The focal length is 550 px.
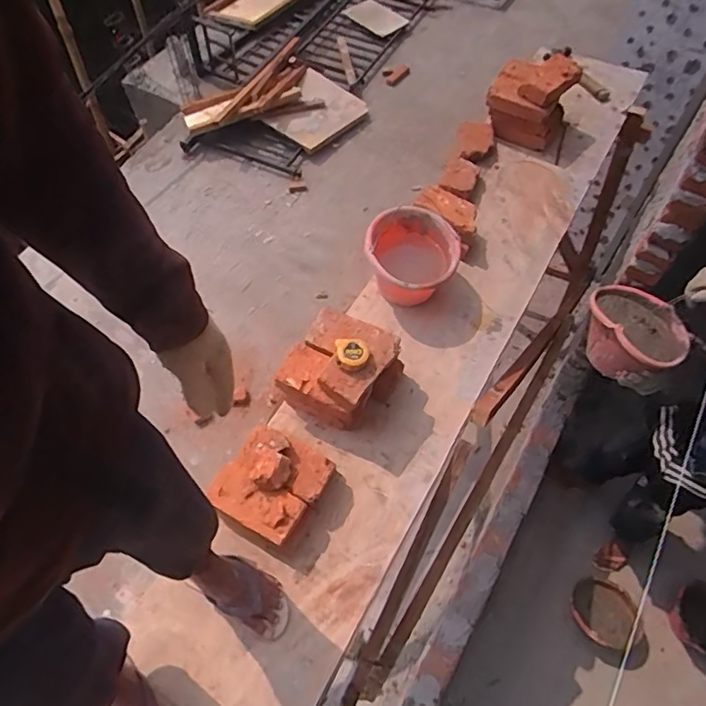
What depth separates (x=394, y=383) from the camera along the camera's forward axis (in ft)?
4.235

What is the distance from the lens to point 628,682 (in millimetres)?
2032

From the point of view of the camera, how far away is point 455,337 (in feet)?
4.863

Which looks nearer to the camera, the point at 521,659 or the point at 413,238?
the point at 413,238

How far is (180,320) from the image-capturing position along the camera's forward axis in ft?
1.681

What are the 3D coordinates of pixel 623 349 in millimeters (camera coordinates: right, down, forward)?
(689, -10, 1394)

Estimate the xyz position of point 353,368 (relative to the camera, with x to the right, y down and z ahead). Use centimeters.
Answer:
(0.1, 3.1, 111.7)

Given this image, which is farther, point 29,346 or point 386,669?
point 386,669

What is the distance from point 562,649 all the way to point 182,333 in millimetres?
2168

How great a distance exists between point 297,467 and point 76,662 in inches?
22.90

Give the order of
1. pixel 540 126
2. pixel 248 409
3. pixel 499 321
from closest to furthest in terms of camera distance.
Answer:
pixel 499 321 < pixel 540 126 < pixel 248 409

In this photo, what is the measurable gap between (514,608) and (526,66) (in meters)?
2.007

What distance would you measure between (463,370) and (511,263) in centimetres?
42.7

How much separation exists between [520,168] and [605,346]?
707mm

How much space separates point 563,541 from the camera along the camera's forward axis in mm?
2227

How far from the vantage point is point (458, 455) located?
1272 millimetres

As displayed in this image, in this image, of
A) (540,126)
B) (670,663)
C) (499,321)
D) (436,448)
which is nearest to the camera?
(436,448)

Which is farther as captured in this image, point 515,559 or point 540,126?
point 515,559

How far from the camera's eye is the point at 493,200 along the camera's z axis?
167.3 centimetres

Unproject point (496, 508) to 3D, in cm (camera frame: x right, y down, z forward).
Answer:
(56.2, 60.9, 215.0)

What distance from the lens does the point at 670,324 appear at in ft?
4.586

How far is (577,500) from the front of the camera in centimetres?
223.3

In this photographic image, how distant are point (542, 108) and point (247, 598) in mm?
1562
